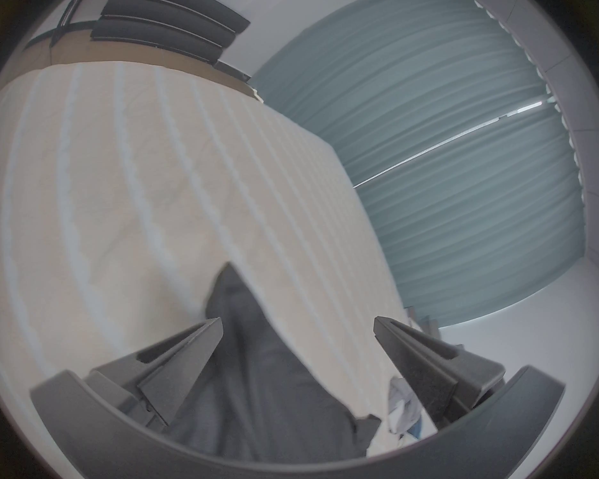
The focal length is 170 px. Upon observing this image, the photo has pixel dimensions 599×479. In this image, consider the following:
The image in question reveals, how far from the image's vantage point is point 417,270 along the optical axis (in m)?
1.29

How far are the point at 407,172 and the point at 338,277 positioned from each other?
120.0cm

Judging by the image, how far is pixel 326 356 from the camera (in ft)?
0.84

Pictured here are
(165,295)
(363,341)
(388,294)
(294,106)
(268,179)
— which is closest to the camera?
(165,295)

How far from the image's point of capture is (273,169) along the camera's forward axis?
34.5 cm

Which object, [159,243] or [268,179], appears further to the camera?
[268,179]

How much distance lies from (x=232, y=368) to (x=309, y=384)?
0.13 meters

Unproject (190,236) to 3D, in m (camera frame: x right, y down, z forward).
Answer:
(-0.118, -0.004, 0.159)

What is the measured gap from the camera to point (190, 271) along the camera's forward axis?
5.79 inches

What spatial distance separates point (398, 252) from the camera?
1324 mm

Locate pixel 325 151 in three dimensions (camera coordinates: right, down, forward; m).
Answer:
(0.142, -0.476, 0.836)

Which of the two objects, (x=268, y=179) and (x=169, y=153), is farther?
(x=268, y=179)

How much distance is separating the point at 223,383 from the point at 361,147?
151.9cm

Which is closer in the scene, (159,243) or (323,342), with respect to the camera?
(159,243)

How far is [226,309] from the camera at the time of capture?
15.2cm

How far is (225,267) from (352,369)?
0.36 meters

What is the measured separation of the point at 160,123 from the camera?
0.515ft

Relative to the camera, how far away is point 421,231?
118.5cm

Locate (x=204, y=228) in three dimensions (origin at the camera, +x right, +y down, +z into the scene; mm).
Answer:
(-110, -13, 176)

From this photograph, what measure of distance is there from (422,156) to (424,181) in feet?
0.64

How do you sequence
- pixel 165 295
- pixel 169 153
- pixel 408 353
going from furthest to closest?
pixel 169 153 > pixel 165 295 > pixel 408 353

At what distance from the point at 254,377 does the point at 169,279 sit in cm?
13.3

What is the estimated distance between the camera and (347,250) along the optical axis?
51.6cm
